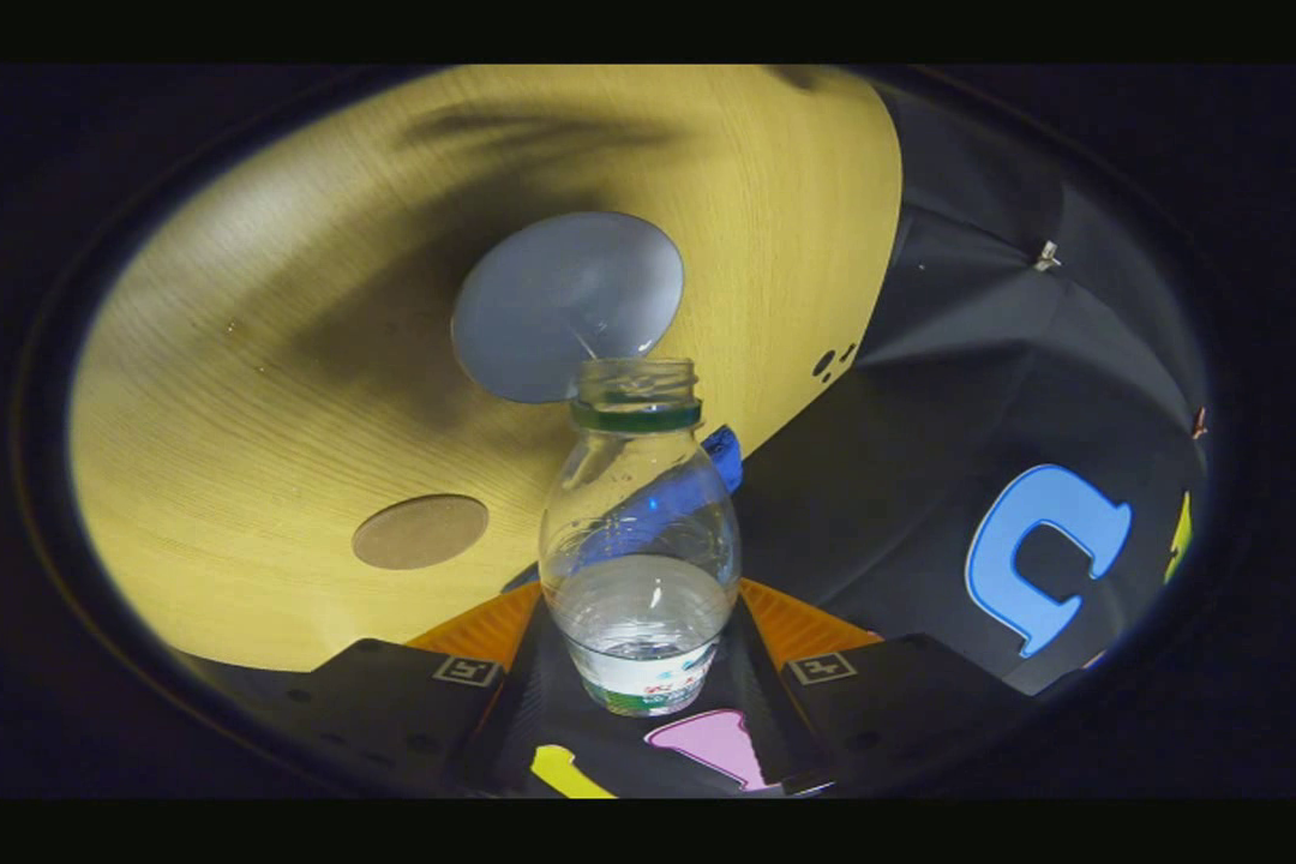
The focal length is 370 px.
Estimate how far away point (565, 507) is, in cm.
10.2
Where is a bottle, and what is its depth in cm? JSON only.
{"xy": [640, 523], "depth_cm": 9.7}
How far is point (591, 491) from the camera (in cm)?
9.8
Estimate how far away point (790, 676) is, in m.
0.068
